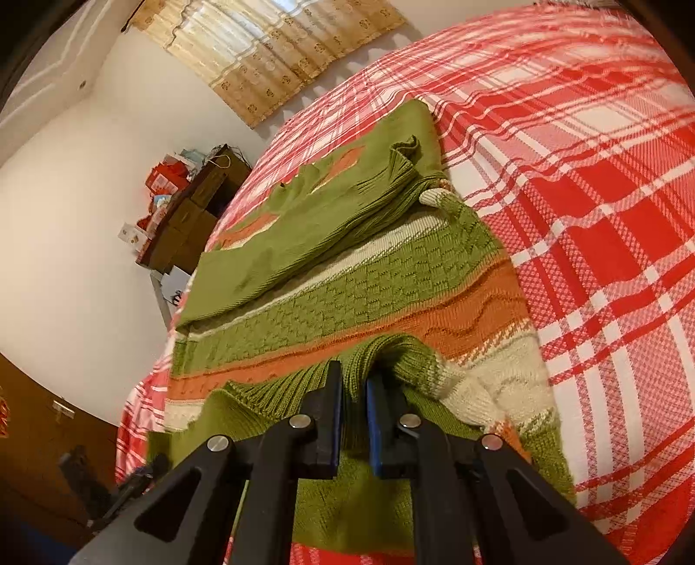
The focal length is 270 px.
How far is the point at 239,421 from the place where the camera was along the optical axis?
14.0cm

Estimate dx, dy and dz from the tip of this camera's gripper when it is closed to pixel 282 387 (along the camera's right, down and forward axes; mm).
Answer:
(-38, 11, 5)

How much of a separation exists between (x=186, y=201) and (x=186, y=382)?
5.684 ft

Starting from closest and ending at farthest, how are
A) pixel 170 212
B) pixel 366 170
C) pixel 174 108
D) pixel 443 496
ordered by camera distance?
pixel 443 496 → pixel 366 170 → pixel 170 212 → pixel 174 108

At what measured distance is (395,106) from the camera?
12.81 inches

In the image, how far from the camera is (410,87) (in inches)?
13.10

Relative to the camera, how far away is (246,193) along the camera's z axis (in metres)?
0.599

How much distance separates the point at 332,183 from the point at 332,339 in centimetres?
17.6

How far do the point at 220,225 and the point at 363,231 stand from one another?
59.0cm

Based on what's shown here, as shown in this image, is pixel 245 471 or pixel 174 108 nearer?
pixel 245 471

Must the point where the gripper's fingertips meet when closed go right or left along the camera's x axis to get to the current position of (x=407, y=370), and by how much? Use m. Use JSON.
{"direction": "right", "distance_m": 0.022}

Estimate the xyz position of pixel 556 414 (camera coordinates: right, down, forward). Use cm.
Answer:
(7.2, 4.0, 6.6)

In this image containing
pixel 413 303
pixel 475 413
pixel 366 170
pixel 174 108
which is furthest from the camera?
pixel 174 108

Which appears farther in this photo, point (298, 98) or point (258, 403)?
point (298, 98)

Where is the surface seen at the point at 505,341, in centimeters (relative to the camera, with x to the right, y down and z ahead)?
(6.0, 1.7, 9.0)

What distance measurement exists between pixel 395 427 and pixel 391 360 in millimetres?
34

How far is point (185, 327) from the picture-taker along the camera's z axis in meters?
0.319

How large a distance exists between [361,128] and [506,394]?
0.405 metres

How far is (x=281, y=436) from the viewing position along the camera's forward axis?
0.069 metres

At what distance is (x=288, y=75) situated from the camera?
146.0 centimetres

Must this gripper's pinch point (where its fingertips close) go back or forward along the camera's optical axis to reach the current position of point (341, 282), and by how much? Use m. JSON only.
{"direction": "forward", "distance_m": 0.043}

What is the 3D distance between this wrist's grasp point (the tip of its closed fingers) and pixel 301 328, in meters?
0.058

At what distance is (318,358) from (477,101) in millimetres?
297

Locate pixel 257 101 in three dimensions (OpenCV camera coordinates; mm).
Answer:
(-752, -1597, 1628)

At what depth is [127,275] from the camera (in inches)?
57.71

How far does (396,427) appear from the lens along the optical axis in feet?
0.244

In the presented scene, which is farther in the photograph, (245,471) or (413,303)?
(413,303)
